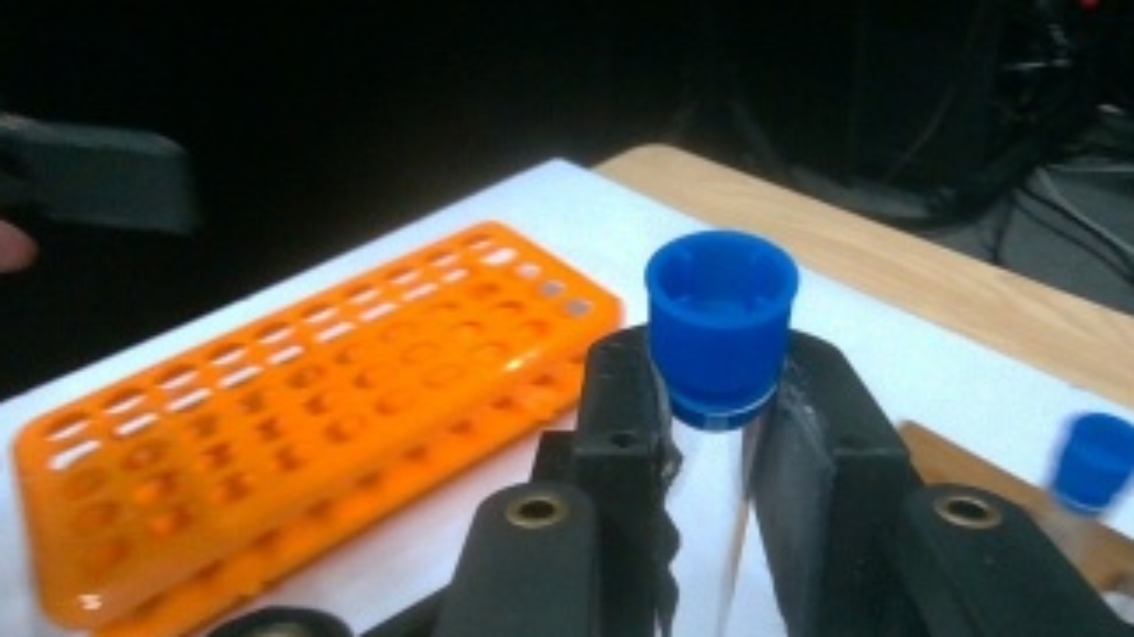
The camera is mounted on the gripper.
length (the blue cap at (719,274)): 2 cm.
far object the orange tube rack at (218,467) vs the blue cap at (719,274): The orange tube rack.
